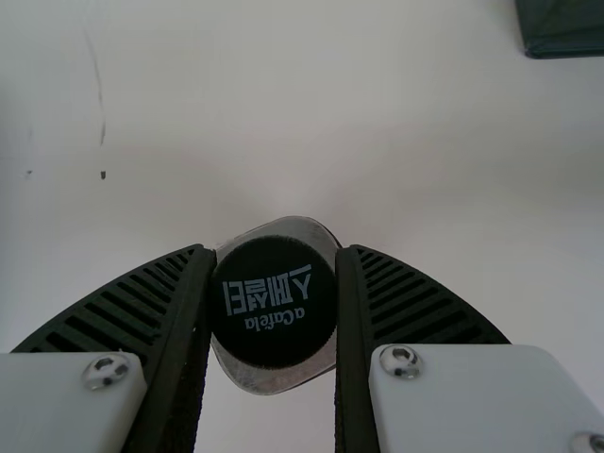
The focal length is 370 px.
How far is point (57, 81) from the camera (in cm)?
30.3
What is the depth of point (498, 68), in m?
0.314
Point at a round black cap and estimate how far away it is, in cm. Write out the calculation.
Position in the image: (274, 285)
Edges: (273, 236), (273, 367)
Size in pixels = 367 - 236 = 131 px
Physical size ≈ 3.7 cm
Depth = focal length × physical size / size in pixels = 370 × 3.7 / 131 = 10.5 cm
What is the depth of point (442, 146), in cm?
29.8
